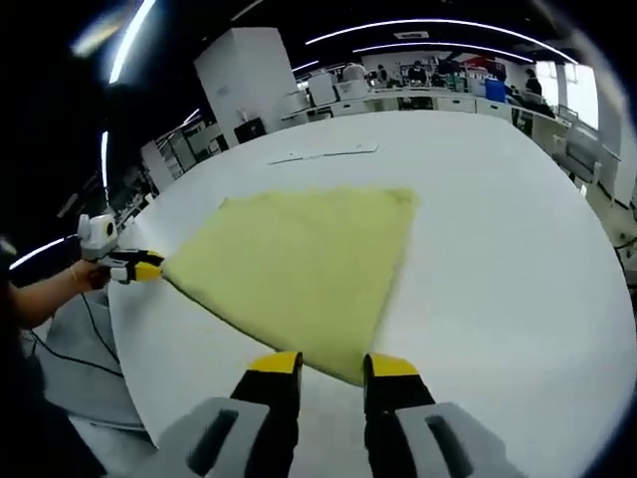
Question: Depth of pixel column 354, row 209 from the viewer? Give it in inches.
Answer: 9.6 inches

Question: Distance of pixel column 217, row 128 from the lens? Give it in inches.
Answer: 101.2 inches

Question: Based on this photo, what's the distance between pixel column 334, row 88 and pixel column 217, row 128? Give it in inches.
Answer: 79.3 inches

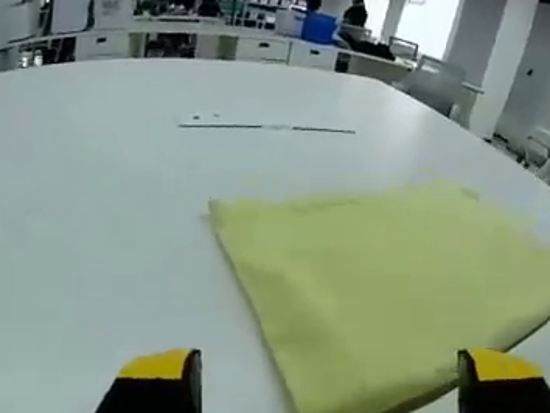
Question: Depth of pixel column 337, row 45 from the viewer? Give it in inches.
Answer: 97.6 inches

Question: Distance of pixel column 418, row 95 from the lens? Give it in inches.
Answer: 103.6 inches

Question: Based on this photo, what's the distance between pixel column 409, row 73 and pixel column 337, row 45? Give it in inches.
Answer: 33.6 inches

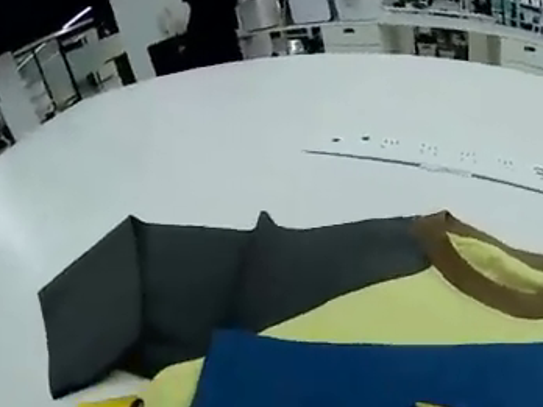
Question: Depth of pixel column 163, row 144 from the viewer? Give it in inches.
Answer: 19.4 inches

Question: Distance of pixel column 134, row 30 from the lens? Give it in inches.
Answer: 97.3 inches

Question: Based on this photo, what's the distance between pixel column 354, row 114 and pixel column 147, row 389? Give it in inches.
Answer: 15.9 inches

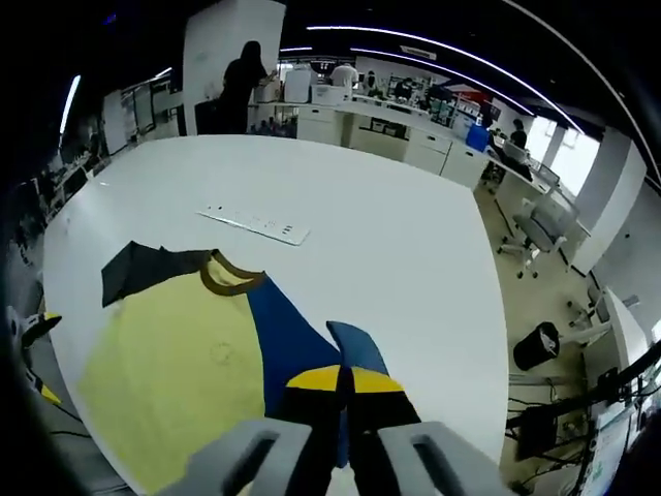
Question: Depth of pixel column 384, row 152 from the viewer? Give it in inches.
Answer: 123.3 inches

Question: Distance of pixel column 261, row 297 from the lens? Give it in inches.
Answer: 12.5 inches

Question: Based on this photo, what's the distance between pixel column 248, row 252 and pixel column 515, row 160? Give it in inches.
Answer: 102.1 inches

